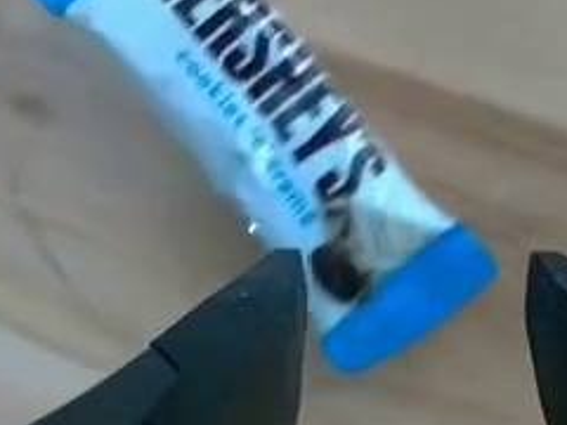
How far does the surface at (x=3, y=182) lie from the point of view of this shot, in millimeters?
It's roughly 162 millimetres from the lens.

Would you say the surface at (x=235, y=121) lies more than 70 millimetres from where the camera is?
Yes.

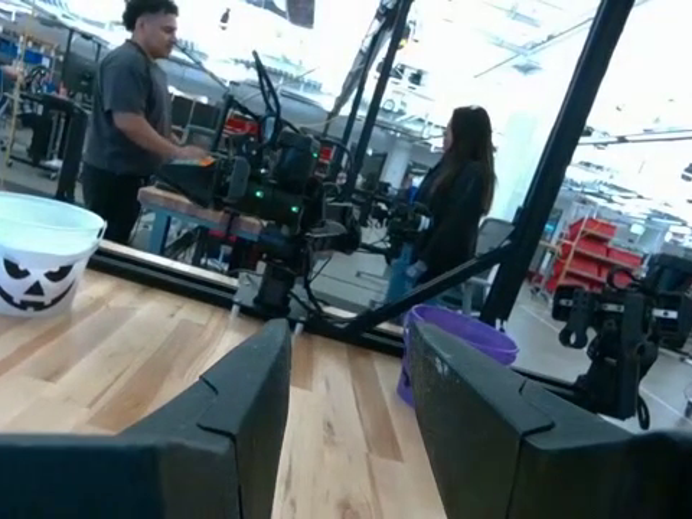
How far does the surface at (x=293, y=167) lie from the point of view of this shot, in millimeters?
It's roughly 659 millimetres from the lens.

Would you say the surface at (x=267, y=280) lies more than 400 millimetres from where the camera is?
Yes.

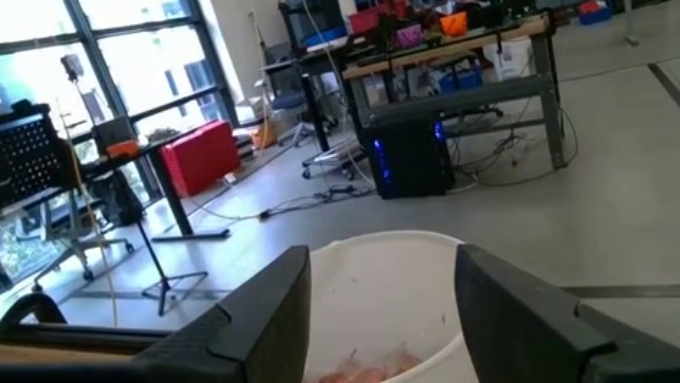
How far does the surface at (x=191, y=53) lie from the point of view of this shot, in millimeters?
It's roughly 5464 millimetres from the lens.

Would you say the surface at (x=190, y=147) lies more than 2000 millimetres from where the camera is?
Yes.

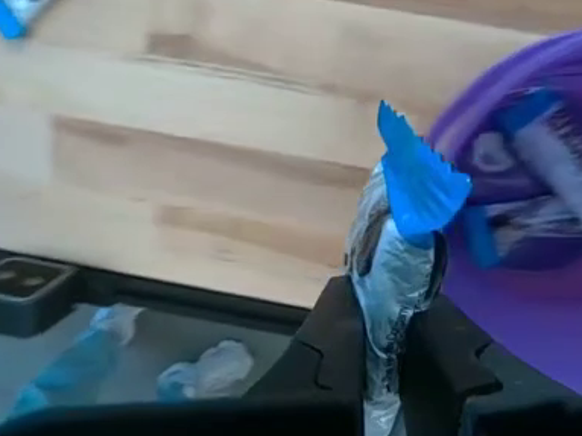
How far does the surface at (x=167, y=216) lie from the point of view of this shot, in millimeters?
It's roughly 320 millimetres from the lens.

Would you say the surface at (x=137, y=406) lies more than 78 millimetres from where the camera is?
No.

